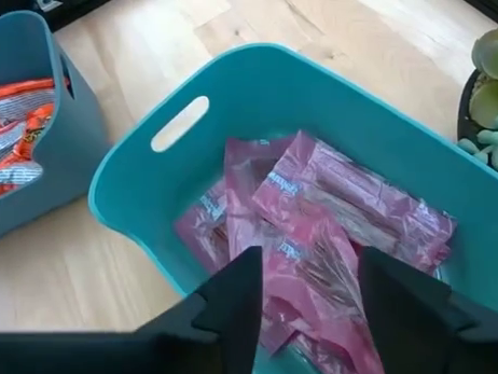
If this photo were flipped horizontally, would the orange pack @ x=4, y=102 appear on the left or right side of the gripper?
Right
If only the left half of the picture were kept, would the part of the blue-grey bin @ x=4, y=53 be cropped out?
No
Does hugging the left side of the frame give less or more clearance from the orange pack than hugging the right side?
Less
